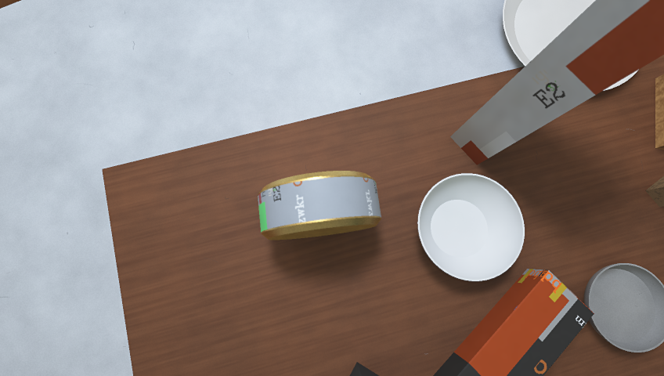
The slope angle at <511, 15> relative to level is 32°.
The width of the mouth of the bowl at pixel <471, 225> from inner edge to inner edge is 7.9 cm.
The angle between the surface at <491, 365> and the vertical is 90°.
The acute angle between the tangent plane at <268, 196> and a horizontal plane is 49°.
